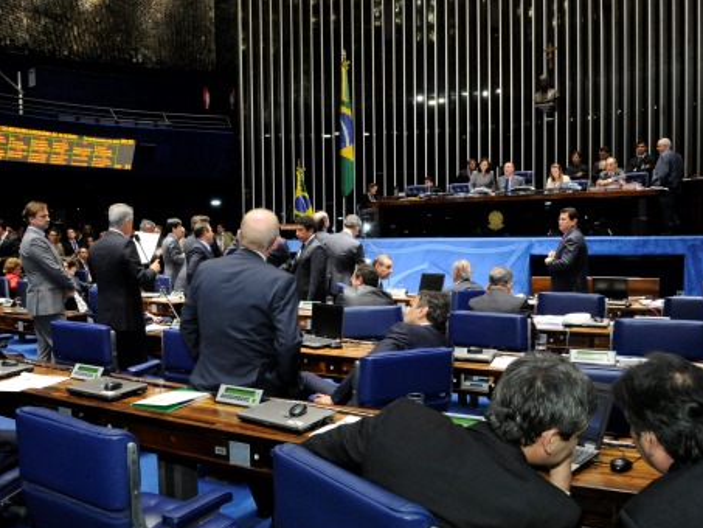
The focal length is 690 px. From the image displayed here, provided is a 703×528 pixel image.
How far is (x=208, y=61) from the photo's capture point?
15710mm

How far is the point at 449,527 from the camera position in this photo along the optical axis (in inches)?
50.3

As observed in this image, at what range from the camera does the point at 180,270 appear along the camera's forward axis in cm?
777

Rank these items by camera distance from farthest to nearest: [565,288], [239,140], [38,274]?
[239,140] > [565,288] > [38,274]

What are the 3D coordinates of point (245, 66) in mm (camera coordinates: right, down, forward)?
(-2268, -4241, 14780)

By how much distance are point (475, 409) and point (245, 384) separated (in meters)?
2.61

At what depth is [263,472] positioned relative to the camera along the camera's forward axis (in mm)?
2252

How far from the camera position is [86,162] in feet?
41.7

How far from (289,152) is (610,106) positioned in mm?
6276

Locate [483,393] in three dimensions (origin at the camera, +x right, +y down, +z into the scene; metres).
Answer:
(0.66, 0.66, 3.53)

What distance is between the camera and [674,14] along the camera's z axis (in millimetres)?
12036

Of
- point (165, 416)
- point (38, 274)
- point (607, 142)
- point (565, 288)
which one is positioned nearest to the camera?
point (165, 416)

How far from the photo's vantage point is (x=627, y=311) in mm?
5556

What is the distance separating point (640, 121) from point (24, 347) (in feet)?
34.3

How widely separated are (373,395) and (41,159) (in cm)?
1101

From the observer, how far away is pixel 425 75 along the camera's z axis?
13.7 meters

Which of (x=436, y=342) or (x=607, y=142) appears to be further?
(x=607, y=142)

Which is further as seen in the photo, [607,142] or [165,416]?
[607,142]

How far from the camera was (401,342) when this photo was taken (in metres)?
3.29

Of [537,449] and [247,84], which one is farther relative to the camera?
[247,84]

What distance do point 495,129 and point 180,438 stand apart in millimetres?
11852

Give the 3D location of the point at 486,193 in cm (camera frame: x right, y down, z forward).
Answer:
(184, -96, 959)

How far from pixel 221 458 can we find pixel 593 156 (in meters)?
11.7
